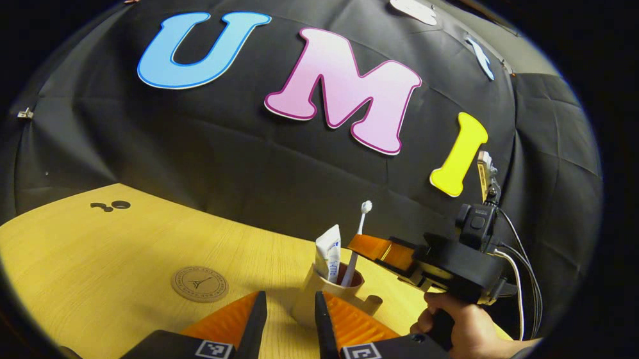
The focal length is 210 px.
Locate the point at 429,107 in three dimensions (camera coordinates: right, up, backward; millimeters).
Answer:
(318, 241, -499)

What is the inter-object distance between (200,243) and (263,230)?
0.729 feet

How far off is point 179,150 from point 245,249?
0.330 meters

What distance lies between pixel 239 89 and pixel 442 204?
703mm

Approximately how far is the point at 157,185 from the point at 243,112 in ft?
1.141

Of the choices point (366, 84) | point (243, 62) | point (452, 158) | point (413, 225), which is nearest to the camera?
point (243, 62)

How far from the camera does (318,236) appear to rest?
1.921 feet

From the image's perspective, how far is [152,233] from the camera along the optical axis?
0.987 ft

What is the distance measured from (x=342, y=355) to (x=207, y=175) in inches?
20.60

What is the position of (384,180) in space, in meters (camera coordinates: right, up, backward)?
(0.176, -0.001, -0.538)

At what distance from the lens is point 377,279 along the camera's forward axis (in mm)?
454

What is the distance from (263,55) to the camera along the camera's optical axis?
0.385 meters

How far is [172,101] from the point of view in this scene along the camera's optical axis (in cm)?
36.3

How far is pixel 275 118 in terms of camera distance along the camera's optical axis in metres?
0.436

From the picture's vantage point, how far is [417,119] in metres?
0.502

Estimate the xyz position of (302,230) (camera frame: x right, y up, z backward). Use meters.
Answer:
(-0.046, -0.164, -0.570)

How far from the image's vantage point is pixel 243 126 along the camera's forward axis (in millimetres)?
431

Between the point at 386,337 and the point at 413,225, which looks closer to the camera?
the point at 386,337

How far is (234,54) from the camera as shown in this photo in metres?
0.364

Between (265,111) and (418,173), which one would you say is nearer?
(265,111)

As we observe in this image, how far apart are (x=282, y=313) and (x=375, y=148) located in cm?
45.4

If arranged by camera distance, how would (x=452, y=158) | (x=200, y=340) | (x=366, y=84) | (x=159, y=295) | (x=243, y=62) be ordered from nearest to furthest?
1. (x=200, y=340)
2. (x=159, y=295)
3. (x=243, y=62)
4. (x=366, y=84)
5. (x=452, y=158)

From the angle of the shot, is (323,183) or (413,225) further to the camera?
(413,225)
